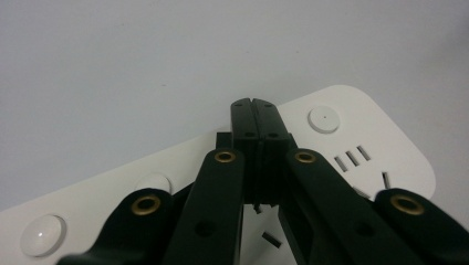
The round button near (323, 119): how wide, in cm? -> 1.5 centimeters
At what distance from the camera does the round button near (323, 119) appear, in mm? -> 116 millimeters
